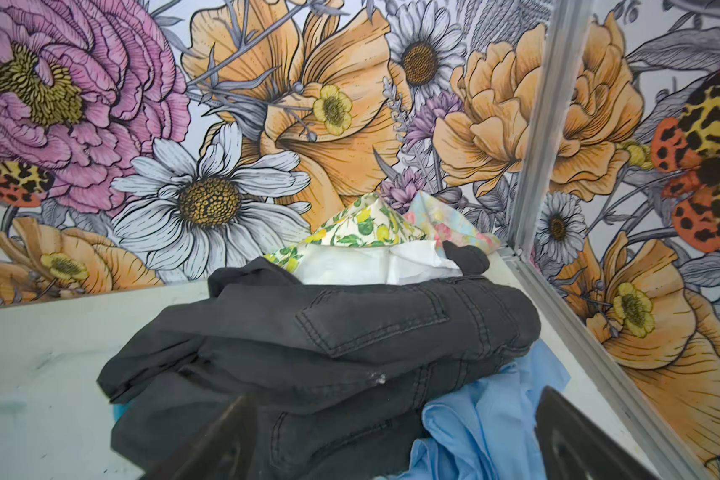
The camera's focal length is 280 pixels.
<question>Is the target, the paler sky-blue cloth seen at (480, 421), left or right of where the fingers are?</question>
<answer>Right.</answer>
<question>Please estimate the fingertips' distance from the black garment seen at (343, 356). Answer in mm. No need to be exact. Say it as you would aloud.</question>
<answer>One hundred seventy-one millimetres.</answer>
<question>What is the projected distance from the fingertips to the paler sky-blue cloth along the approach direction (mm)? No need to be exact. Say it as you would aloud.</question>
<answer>Eighty-four millimetres.</answer>
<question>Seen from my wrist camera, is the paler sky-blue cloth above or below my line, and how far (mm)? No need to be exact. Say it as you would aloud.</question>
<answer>Down one hundred forty-one millimetres.</answer>
